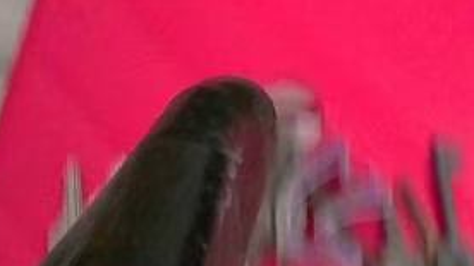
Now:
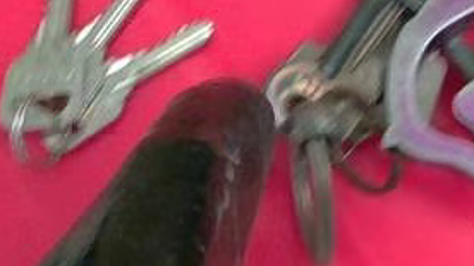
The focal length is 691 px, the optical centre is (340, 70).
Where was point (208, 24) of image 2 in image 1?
hidden
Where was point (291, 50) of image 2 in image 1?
hidden
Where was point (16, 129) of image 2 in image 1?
out of view
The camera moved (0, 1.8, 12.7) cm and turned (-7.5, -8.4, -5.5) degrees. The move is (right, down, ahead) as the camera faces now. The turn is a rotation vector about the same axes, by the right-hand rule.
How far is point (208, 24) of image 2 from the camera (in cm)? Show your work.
In image 1: hidden, so can't triangulate
Estimated depth ≈ 17.0 cm
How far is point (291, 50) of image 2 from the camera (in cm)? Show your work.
In image 1: hidden, so can't triangulate
Estimated depth ≈ 16.7 cm
